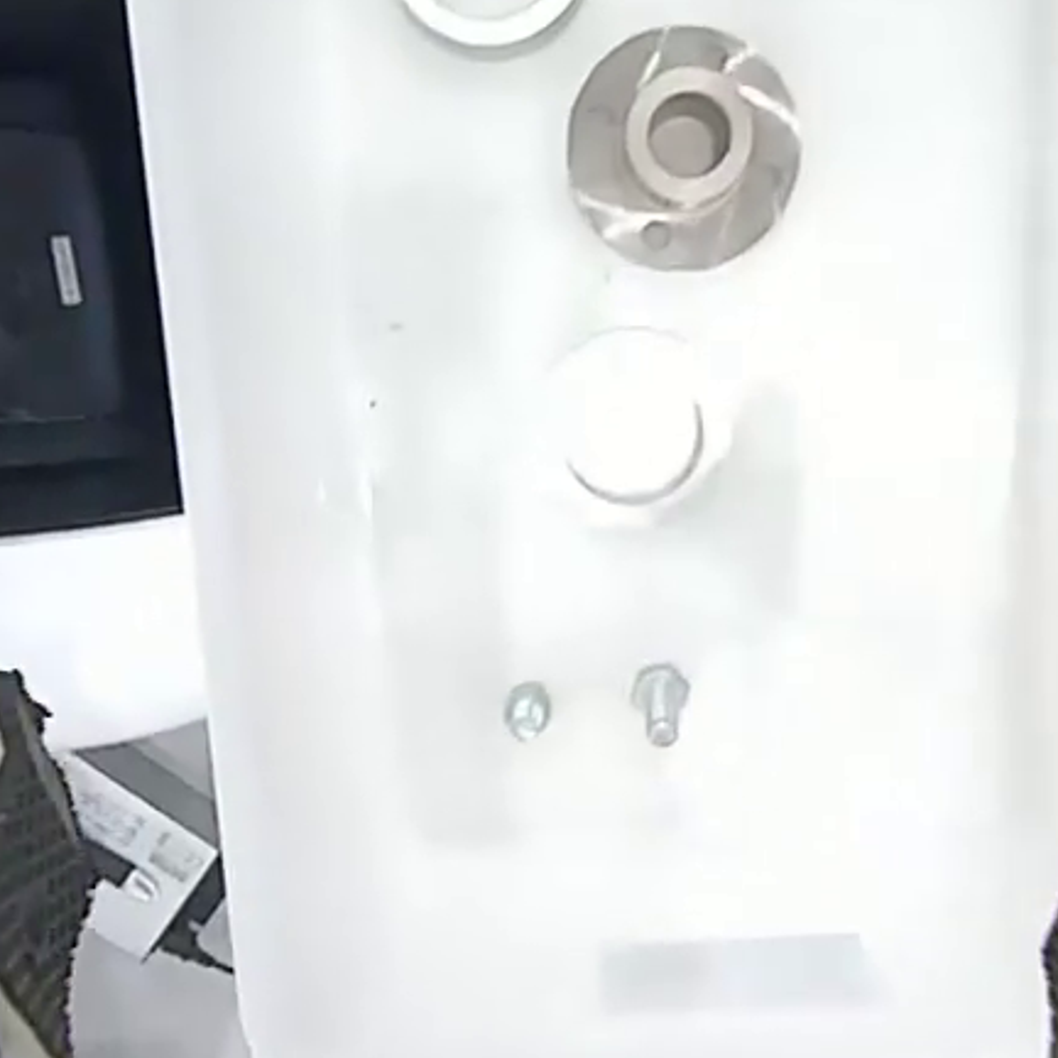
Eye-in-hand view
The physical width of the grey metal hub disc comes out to 5.6 cm.
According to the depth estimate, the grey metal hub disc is 26.7 cm from the camera.
